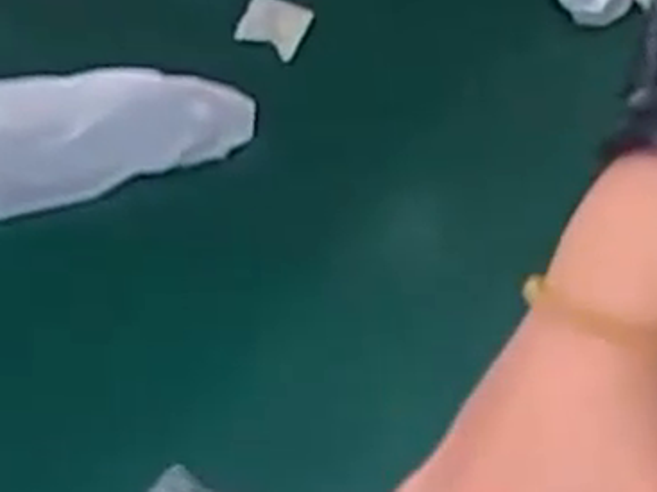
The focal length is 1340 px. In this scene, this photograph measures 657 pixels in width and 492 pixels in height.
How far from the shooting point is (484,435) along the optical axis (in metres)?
0.409

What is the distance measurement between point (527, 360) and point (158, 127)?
233 mm

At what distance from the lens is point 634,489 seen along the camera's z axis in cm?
38.1

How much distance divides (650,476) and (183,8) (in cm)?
35.1

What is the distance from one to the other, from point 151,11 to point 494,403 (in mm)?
309

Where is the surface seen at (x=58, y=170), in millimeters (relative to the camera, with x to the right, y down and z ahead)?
(-112, -32, 577)

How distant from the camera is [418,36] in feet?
2.084

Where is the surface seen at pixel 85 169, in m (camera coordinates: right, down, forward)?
(-0.101, -0.033, 0.579)

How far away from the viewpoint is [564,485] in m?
0.388

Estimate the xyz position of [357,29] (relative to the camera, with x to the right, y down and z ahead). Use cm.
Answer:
(1.4, -10.2, 63.4)

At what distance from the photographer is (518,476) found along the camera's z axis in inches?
15.63

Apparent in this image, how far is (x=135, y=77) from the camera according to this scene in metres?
0.581

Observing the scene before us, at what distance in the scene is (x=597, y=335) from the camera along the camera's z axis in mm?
384

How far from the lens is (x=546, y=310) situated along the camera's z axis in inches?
15.84

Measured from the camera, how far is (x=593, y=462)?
0.383m
